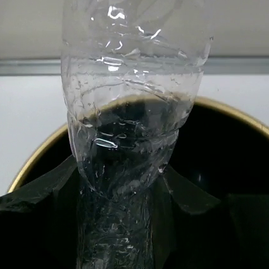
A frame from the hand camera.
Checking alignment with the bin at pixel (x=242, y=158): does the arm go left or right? right
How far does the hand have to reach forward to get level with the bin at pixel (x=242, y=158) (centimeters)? 2.7
